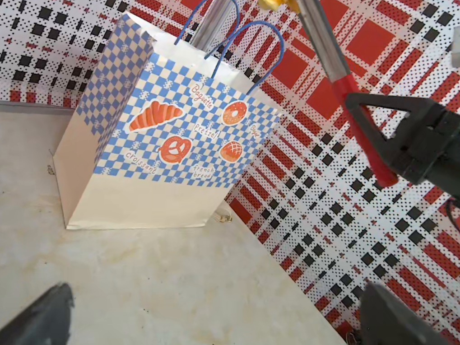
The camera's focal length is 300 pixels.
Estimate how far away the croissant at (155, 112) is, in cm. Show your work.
True size ≈ 6.1 cm
Edge pixels: (130, 123), (173, 106)
Size in the image = √((173 - 130)² + (123 - 106)²) = 46 px
Distance = focal length × true size / size in the image = 300 × 6.1 / 46 = 39.8 cm
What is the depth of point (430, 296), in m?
0.599
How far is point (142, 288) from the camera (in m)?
0.438
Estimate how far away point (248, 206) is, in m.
0.800
